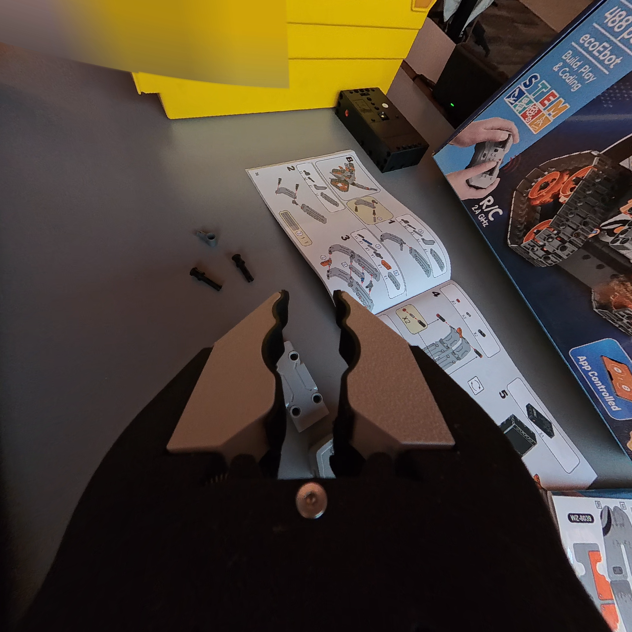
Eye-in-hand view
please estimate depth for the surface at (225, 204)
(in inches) 9.1 in.
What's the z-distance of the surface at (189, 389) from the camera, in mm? 78 mm.
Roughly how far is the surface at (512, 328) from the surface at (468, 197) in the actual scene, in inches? 5.1 in.
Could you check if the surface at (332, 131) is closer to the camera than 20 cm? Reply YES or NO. NO.
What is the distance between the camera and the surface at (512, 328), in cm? 24.0 cm.
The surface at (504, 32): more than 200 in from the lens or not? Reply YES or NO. NO.
